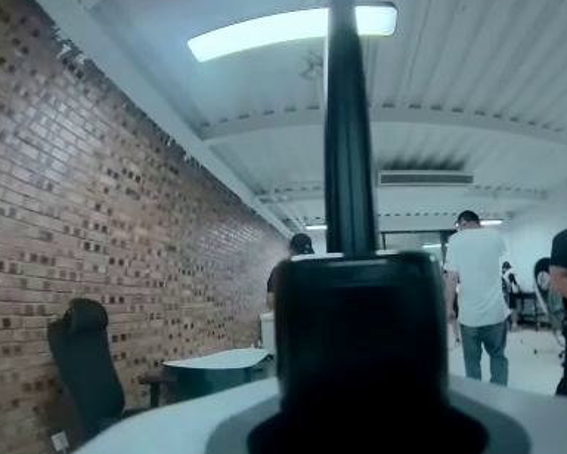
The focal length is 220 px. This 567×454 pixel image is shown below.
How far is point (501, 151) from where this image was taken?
183.7cm

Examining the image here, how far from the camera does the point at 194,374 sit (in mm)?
1267

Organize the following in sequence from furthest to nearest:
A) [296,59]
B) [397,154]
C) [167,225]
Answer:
[397,154]
[167,225]
[296,59]

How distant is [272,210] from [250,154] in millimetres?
1325

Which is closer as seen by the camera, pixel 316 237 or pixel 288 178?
pixel 288 178

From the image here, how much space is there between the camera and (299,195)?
3.379 m

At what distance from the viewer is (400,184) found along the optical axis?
2.388 meters

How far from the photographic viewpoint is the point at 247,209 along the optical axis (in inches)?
124.15

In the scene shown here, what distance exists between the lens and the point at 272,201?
3.528 m

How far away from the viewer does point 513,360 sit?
143.2 cm

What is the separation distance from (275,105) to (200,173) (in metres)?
0.942

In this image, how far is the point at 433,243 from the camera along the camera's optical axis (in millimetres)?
3659

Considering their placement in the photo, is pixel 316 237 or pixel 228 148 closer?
pixel 228 148

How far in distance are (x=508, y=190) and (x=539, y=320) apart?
8.728 feet

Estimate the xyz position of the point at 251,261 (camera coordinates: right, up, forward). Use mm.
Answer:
(-443, -458, 3117)

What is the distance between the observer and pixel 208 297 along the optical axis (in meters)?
2.153

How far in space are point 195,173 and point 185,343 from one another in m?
1.498

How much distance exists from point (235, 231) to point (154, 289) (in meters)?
1.341

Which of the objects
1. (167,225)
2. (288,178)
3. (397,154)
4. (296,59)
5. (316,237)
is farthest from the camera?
(316,237)

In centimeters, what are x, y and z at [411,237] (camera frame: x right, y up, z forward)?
(249.9, -15.1, 390.4)

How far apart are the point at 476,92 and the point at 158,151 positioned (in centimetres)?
262.2

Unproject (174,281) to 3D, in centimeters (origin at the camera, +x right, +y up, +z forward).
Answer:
(-88.8, -41.0, 177.8)

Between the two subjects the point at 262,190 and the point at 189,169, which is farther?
the point at 262,190
